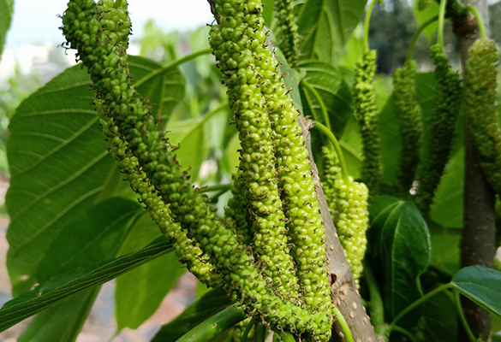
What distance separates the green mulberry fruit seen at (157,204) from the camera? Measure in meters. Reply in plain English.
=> Along the camera's viewing axis, the green mulberry fruit seen at (157,204) is 0.231 m out.
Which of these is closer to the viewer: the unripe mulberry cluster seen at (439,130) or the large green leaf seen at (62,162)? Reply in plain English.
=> Comparing the unripe mulberry cluster seen at (439,130) and the large green leaf seen at (62,162), the smaller distance from the camera belongs to the unripe mulberry cluster.
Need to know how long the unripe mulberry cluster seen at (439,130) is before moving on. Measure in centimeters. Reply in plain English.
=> The maximum extent of the unripe mulberry cluster seen at (439,130) is roughly 7.2 cm.
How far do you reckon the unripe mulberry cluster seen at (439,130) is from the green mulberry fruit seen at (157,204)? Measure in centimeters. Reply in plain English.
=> Straight-line distance, the unripe mulberry cluster seen at (439,130) to the green mulberry fruit seen at (157,204): 13.9 cm.
